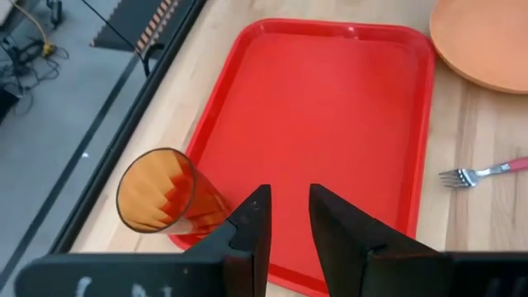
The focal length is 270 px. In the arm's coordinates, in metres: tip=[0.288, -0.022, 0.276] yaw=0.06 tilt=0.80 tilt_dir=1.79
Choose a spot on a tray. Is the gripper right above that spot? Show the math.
Tray: at (316, 115)
Going straight down, the gripper lands at: (308, 253)
Offset right in the image ~ 0.027 m
Offset up in the image ~ 0.216 m
Image right, in the arm's axes = (cos(yaw), sin(yaw)) = (cos(0.06), sin(0.06)) = (0.998, 0.060)
Image up, in the arm's axes = (-sin(yaw), cos(yaw)) = (-0.060, 0.998)
Move = offset right * image right + offset up * image up = 0.027 * (0.998, 0.060) + 0.216 * (-0.060, 0.998) = (0.014, 0.217) m
Target = tip + move = (0.288, -0.022) + (0.014, 0.217) = (0.302, 0.195) m
Distance to move = sqrt(0.014**2 + 0.217**2) = 0.217 m
Lined up (within 0.02 m)? 0.217 >= 0.02, so no
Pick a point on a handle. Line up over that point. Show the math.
Handle: at (514, 163)
Going straight down, the gripper lands at: (308, 253)
Offset right in the image ~ 0.278 m
Offset up in the image ~ 0.105 m
Image right, in the arm's axes = (cos(yaw), sin(yaw)) = (cos(0.06), sin(0.06)) = (0.998, 0.060)
Image up, in the arm's axes = (-sin(yaw), cos(yaw)) = (-0.060, 0.998)
Move = offset right * image right + offset up * image up = 0.278 * (0.998, 0.060) + 0.105 * (-0.060, 0.998) = (0.271, 0.121) m
Target = tip + move = (0.288, -0.022) + (0.271, 0.121) = (0.559, 0.099) m
Distance to move = sqrt(0.271**2 + 0.121**2) = 0.297 m
Lined up before the move (within 0.02 m)? 0.297 >= 0.02, so no
